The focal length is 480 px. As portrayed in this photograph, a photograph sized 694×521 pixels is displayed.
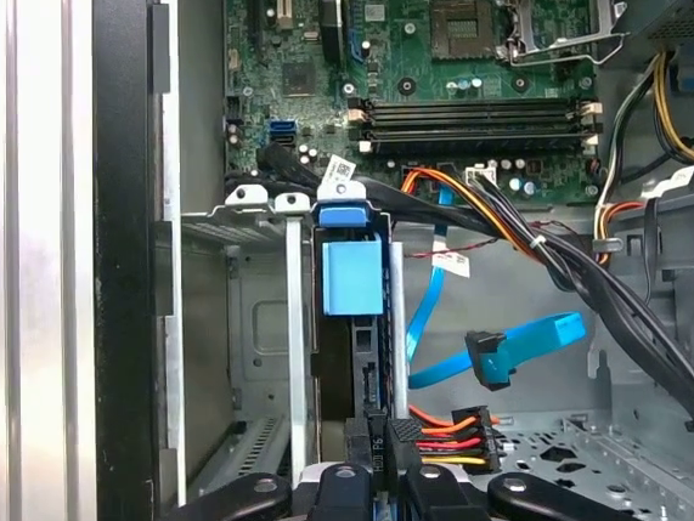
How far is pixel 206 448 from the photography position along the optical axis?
0.820 ft

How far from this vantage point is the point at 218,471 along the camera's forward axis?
0.23 meters

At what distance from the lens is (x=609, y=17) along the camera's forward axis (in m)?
0.29

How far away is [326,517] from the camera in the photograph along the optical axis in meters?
0.09

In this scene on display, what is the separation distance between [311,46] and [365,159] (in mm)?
84

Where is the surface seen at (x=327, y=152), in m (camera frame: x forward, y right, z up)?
(0.315, -0.013, 0.071)

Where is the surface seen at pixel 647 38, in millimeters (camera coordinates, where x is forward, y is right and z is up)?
(286, 181, 134)

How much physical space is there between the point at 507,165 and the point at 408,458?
8.79 inches

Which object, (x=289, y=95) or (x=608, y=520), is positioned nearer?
(x=608, y=520)

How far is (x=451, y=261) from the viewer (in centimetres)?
26.8

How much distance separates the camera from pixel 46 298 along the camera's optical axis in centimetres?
33.4

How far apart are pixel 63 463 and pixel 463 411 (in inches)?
11.37

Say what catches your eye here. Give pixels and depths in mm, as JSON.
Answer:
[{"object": "metal drive cage", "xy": [260, 322], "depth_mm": 328}, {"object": "disk", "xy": [368, 358], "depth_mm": 177}]

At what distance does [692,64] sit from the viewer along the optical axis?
323 mm

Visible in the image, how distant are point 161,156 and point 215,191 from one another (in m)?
0.12

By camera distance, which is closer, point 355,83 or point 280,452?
point 280,452

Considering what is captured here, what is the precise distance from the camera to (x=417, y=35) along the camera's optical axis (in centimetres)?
31.7

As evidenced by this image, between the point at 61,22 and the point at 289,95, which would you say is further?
the point at 61,22
